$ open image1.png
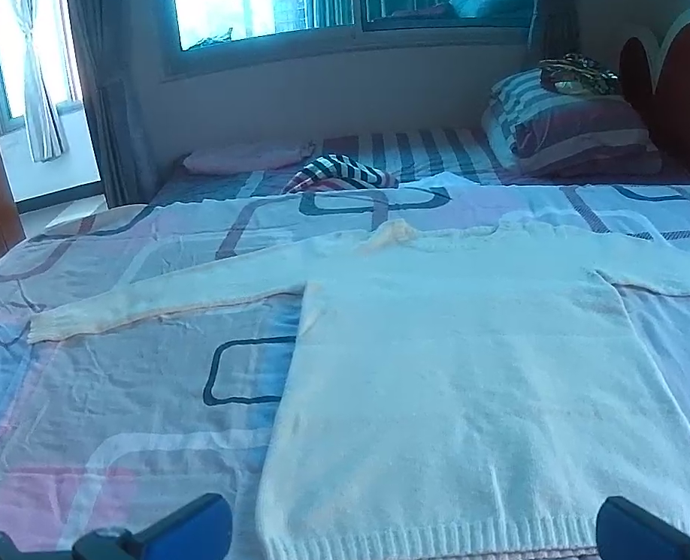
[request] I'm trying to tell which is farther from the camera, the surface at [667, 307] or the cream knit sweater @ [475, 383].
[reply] The surface at [667, 307].
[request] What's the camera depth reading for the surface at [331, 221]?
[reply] 91.3 centimeters.
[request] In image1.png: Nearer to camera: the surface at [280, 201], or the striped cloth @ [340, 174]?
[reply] The surface at [280, 201].
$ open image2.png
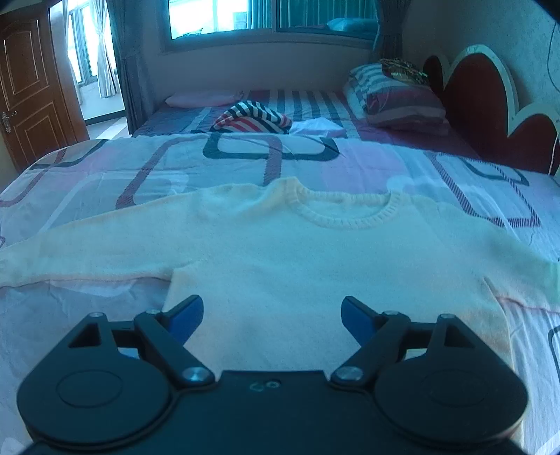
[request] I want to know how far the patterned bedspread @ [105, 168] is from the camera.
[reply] 44.4 centimeters.
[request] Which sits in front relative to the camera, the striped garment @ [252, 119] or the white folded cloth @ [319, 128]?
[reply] The striped garment.
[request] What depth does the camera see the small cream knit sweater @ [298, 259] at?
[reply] 28.4 centimeters.
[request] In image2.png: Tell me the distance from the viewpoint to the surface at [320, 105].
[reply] 145.4 centimeters.
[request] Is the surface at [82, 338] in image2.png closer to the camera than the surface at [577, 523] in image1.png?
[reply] Yep.
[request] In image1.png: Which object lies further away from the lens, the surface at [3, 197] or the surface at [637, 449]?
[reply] The surface at [3, 197].
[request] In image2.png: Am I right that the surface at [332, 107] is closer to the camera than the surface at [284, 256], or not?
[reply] Nope.
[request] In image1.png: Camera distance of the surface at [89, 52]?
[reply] 218.9 centimeters.
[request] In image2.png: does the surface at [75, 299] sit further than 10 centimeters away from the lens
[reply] Yep.
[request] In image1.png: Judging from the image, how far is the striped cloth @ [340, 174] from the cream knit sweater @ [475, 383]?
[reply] 104.3 centimeters.
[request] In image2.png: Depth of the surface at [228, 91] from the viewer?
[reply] 166.6 centimeters.
